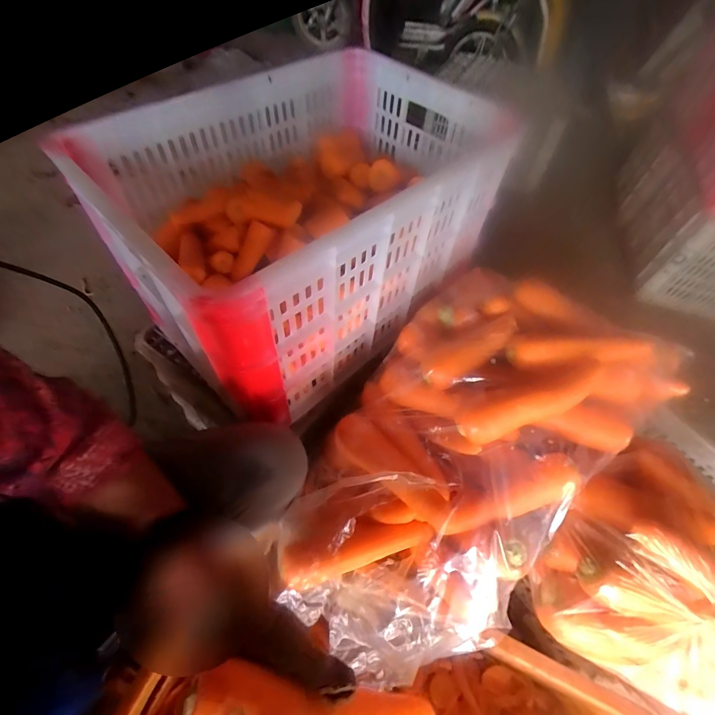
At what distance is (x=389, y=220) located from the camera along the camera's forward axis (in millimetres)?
376

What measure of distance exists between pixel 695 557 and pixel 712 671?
4.06 inches

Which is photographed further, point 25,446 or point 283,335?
point 283,335

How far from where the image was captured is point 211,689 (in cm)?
24.0

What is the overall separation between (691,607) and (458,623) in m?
0.20

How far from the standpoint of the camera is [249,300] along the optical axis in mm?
310

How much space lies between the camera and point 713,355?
1044 millimetres

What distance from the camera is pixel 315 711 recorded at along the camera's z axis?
0.855ft

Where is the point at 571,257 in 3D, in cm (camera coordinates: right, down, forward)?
(71.0, -33.1, 122.7)

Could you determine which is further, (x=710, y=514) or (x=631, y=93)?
(x=631, y=93)

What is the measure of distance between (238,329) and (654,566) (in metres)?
0.43

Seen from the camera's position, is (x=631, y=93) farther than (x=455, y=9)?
No

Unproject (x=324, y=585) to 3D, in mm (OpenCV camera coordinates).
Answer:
(-35, 241, 390)

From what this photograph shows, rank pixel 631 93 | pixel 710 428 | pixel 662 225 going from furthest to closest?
pixel 631 93
pixel 662 225
pixel 710 428

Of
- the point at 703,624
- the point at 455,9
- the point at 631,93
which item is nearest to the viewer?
the point at 703,624

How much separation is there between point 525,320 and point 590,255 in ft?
3.17

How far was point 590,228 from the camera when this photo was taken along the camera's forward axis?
3.795ft

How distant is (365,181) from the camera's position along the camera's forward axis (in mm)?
580

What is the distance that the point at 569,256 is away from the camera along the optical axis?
4.050ft

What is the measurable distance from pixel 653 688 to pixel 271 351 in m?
0.48

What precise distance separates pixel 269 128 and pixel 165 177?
17.9 cm

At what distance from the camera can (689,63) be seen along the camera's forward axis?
1.15 m

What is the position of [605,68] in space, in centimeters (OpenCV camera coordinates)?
(88.7, -103.4, 132.3)
